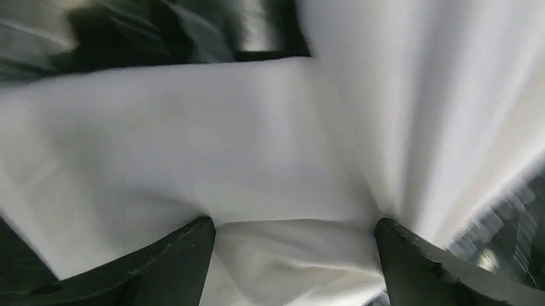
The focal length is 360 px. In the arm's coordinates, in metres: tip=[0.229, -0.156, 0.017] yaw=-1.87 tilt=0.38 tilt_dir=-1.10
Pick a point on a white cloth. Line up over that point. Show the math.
White cloth: at (445, 83)
Where the gripper would land: (288, 218)
Offset right in the image ≈ 0.055 m
Offset up in the image ≈ 0.058 m
Image right, in the arm's axes = (cos(yaw), sin(yaw)) = (cos(-1.87), sin(-1.87)) = (-0.295, -0.956)
Image up, in the arm's axes = (-sin(yaw), cos(yaw)) = (0.956, -0.295)
Move = offset right × image right + offset up × image up = 0.055 × (-0.295, -0.956) + 0.058 × (0.956, -0.295) = (0.039, -0.070) m
New position = tip + move = (0.229, -0.156) + (0.039, -0.070) = (0.268, -0.226) m
Length of the move = √(0.039² + (-0.070)²) = 0.080 m
Lined up to begin with (within 0.02 m)? 0.080 ≥ 0.02, so no
